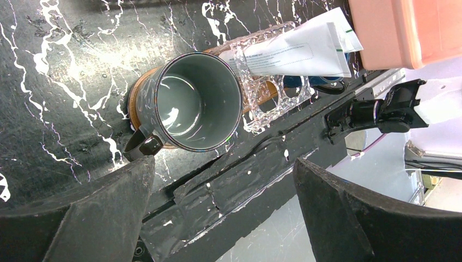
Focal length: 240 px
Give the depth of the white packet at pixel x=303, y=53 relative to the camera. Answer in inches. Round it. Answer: 8
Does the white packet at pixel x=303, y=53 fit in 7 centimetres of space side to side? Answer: yes
